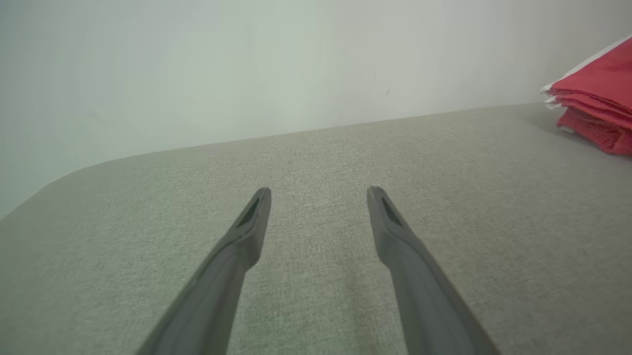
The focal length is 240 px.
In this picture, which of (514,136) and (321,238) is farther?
(514,136)

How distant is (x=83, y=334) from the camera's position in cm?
14.2

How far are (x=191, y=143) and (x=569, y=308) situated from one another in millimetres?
613

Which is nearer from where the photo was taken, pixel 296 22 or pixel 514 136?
pixel 514 136

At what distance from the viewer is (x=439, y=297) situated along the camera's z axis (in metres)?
0.065

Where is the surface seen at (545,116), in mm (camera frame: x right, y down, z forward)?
(347, -108, 347)

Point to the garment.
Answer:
(597, 99)

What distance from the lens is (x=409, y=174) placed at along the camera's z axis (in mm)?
241

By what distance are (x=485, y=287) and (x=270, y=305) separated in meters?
0.136

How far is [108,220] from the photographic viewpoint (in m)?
0.229

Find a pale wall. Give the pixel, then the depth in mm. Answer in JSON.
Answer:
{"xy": [247, 64], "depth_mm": 467}

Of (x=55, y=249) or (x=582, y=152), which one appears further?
(x=582, y=152)

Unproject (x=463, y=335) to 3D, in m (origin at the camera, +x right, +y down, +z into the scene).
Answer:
(0.035, 0.035, 0.055)

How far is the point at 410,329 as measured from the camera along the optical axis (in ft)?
0.227

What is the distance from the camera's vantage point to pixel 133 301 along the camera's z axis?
157 millimetres

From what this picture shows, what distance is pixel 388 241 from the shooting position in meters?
0.088

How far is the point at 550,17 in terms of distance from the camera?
1.629 feet

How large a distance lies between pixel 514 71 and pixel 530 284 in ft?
2.086

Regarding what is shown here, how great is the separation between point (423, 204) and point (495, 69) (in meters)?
0.560
